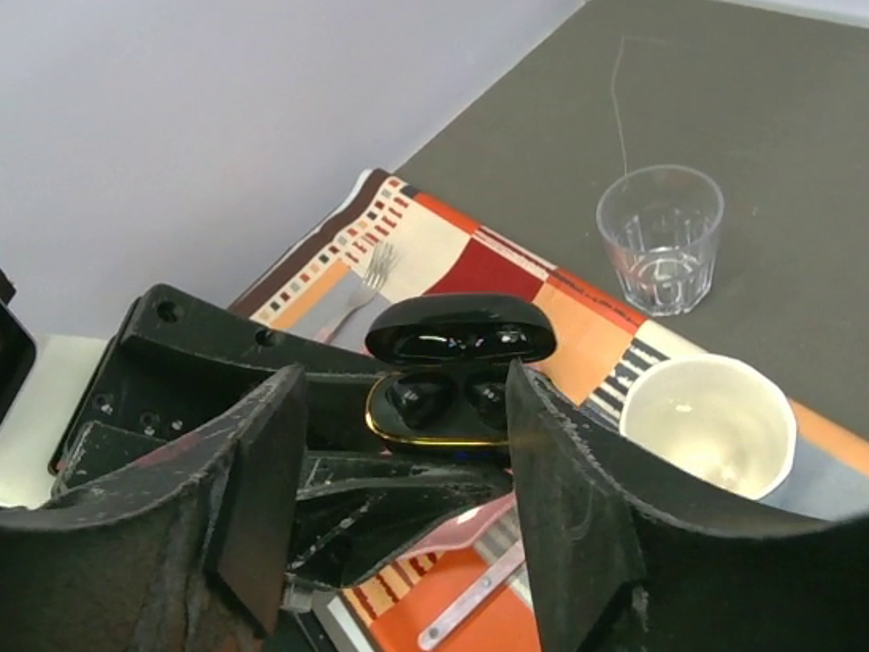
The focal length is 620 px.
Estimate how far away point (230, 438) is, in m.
0.097
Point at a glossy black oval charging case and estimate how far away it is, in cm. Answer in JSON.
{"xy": [452, 346], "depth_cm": 17.0}
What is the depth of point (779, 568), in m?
0.045
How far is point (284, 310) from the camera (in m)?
0.633
